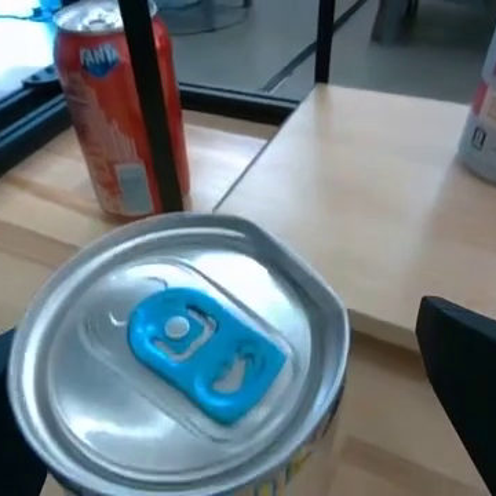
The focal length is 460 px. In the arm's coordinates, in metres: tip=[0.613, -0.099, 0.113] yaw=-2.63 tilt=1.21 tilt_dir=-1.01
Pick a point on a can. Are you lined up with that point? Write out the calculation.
Can: pixel (182, 342)
Going straight down, the gripper lands at: (266, 321)
Error right in the image: about -0.014 m
Error up in the image: about -0.023 m
Image right, in the arm's axes = (cos(yaw), sin(yaw)) = (cos(-2.63), sin(-2.63)) = (-0.872, -0.490)
Image up, in the arm's axes = (-sin(yaw), cos(yaw)) = (0.490, -0.872)
Move = error right * image right + error up * image up = -0.014 * (-0.872, -0.490) + (-0.023) * (0.490, -0.872) = (0.001, 0.027) m
Target = tip + move = (0.613, -0.099) + (0.001, 0.027) = (0.614, -0.072) m
Distance to move = sqrt(0.001^2 + 0.027^2) = 0.027 m
Lined up (within 0.02 m)? 0.027 >= 0.02, so no
